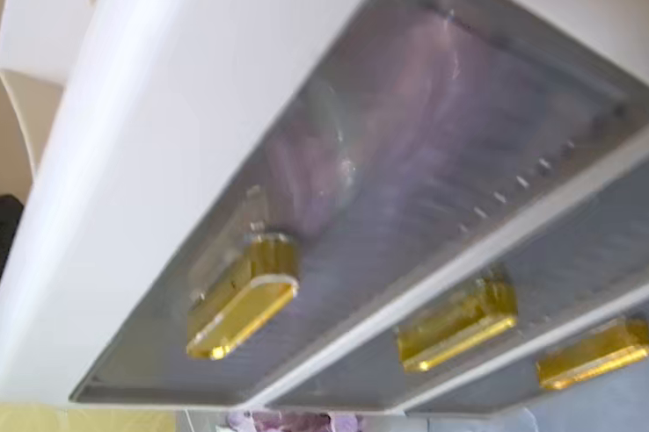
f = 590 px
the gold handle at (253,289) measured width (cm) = 1.5
